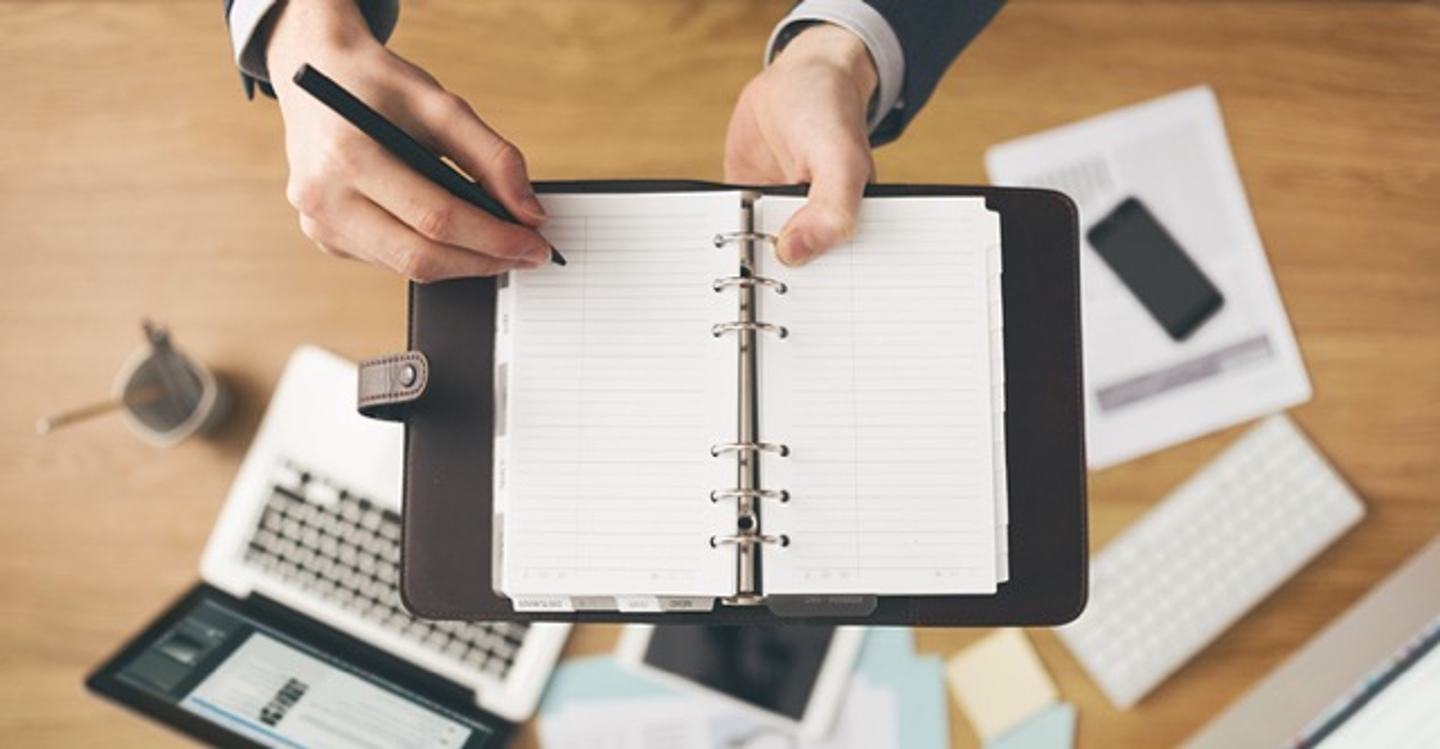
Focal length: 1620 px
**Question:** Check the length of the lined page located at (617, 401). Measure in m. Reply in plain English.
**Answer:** The overall length of the lined page located at (617, 401) works out to 0.17 metres.

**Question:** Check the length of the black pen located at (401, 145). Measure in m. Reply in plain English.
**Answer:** The overall length of the black pen located at (401, 145) works out to 0.14 metres.

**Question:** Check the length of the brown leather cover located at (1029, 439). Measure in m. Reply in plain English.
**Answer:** The overall length of the brown leather cover located at (1029, 439) works out to 0.30 metres.

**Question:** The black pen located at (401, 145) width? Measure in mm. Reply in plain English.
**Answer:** The width of the black pen located at (401, 145) is 10 millimetres.

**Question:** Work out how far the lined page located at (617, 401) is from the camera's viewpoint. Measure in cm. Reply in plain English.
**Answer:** Along the camera's viewing axis, the lined page located at (617, 401) is 69 centimetres out.

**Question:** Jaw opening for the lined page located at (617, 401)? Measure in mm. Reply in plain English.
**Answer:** The lined page located at (617, 401) is approximately 98 millimetres in width.

